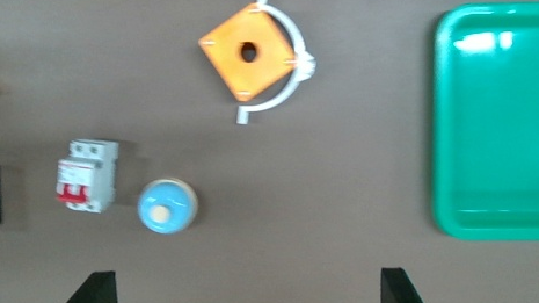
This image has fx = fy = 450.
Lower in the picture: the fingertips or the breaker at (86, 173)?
the fingertips
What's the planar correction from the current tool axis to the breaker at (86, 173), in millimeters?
left by 191 millimeters / down by 39 millimeters
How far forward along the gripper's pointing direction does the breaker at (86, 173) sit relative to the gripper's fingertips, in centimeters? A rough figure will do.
about 31 centimeters
